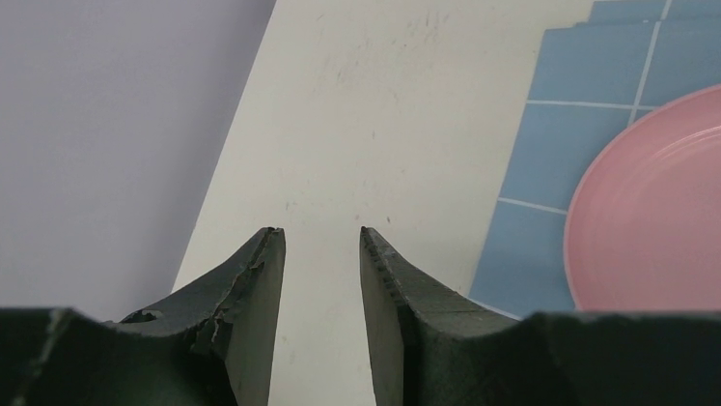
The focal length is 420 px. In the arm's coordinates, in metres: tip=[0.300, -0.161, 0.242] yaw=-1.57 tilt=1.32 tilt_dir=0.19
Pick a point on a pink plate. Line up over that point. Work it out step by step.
Pink plate: pixel (647, 222)
Spot straight below the gripper: (491, 299)
Offset right in the picture ≈ 0.106 m
Offset up in the picture ≈ 0.038 m
Picture right, in the arm's axes = (cos(yaw), sin(yaw)) = (cos(-1.57), sin(-1.57)) = (0.001, -1.000)
Picture up, in the arm's axes = (-sin(yaw), cos(yaw)) = (1.000, 0.001)
Move = offset right × picture right + offset up × picture up = 0.106 × (0.001, -1.000) + 0.038 × (1.000, 0.001) = (0.038, -0.106) m
Target = tip + move = (0.300, -0.161) + (0.038, -0.106) = (0.338, -0.267) m
Distance to move = √(0.038² + (-0.106)²) = 0.113 m
Lined up to begin with (within 0.02 m)? 0.113 ≥ 0.02, so no
